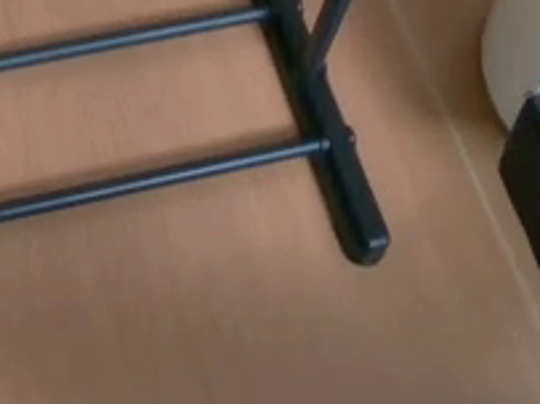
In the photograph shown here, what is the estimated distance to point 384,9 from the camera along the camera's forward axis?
1.012m

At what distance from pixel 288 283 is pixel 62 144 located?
0.870 feet

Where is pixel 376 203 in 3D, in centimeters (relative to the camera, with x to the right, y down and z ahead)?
(10.2, 0.1, 90.9)

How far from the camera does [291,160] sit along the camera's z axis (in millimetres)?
908

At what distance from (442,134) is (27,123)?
0.435m

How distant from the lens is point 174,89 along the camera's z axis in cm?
91.9

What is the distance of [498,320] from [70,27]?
0.531 metres

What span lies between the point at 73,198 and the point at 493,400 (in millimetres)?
434

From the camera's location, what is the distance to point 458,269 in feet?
2.930

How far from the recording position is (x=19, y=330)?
2.581 feet

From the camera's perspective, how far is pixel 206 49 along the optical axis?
0.947 metres

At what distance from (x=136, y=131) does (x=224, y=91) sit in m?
0.106

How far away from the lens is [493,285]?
89.3 cm

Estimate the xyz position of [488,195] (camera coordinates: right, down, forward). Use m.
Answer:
(0.215, -0.008, 0.930)

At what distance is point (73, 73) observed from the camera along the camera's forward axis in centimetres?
90.8

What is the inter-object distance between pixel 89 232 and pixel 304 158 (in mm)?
234

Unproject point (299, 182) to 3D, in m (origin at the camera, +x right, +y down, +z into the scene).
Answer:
(0.026, -0.021, 0.900)

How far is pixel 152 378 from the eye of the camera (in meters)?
0.793
